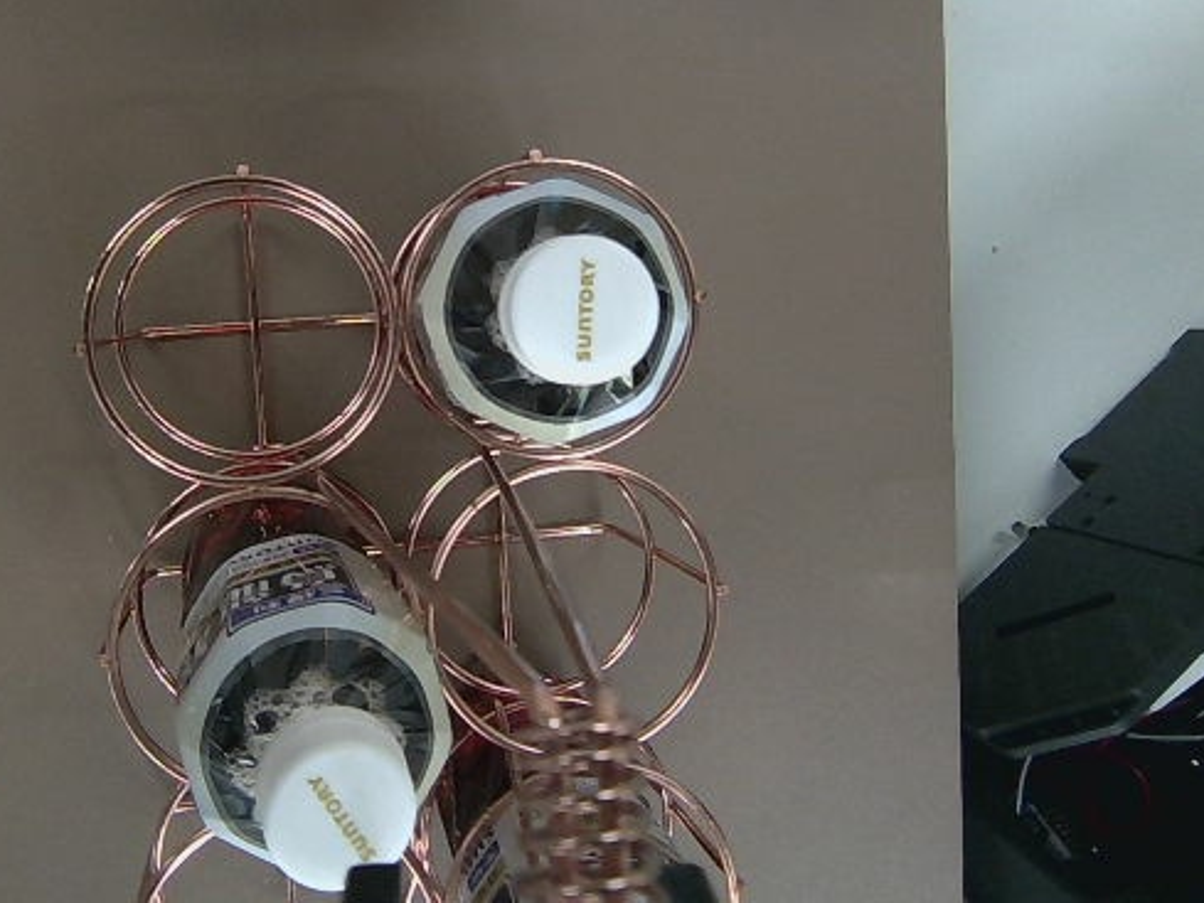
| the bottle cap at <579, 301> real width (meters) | 0.031 |
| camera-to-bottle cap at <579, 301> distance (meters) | 0.225 |
